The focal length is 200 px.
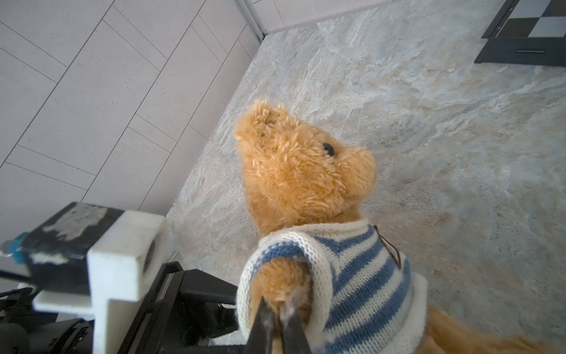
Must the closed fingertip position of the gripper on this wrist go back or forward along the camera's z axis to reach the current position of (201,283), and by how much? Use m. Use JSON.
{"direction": "forward", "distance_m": 0.059}

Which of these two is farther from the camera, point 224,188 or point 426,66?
point 224,188

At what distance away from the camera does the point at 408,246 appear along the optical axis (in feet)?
0.82

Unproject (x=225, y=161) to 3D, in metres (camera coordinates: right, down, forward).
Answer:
(-0.124, -0.071, 0.515)

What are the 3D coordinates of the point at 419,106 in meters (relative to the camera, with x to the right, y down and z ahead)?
(0.227, -0.122, 0.306)

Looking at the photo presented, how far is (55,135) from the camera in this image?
1.412 feet

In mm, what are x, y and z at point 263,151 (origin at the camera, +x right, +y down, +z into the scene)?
(-6, -24, 133)

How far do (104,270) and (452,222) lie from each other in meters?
0.32

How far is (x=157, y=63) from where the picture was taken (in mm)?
519

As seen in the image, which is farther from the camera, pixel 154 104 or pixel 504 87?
pixel 154 104

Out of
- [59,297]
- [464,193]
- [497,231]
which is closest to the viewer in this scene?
[59,297]

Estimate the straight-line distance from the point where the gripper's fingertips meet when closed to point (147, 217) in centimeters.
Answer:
7.7

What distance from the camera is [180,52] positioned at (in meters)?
0.55

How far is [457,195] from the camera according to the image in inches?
9.57

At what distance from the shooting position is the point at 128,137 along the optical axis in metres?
0.52

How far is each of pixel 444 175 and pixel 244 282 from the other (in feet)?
0.95

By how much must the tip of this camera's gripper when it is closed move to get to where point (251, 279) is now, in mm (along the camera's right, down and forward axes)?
(-9, -9, 4)

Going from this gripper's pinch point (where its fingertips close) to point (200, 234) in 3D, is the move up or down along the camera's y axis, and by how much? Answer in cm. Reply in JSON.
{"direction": "down", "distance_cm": 4.4}

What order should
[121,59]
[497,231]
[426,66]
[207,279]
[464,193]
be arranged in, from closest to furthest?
1. [207,279]
2. [497,231]
3. [464,193]
4. [426,66]
5. [121,59]

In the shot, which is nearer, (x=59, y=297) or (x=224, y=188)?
(x=59, y=297)

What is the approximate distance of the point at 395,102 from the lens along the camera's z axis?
1.080 ft

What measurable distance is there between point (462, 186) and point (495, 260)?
81 millimetres

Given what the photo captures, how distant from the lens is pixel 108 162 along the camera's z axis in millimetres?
504

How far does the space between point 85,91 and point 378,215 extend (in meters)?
0.64

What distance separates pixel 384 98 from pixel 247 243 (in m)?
0.35

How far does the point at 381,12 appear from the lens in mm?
417

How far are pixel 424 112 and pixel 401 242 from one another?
18.9cm
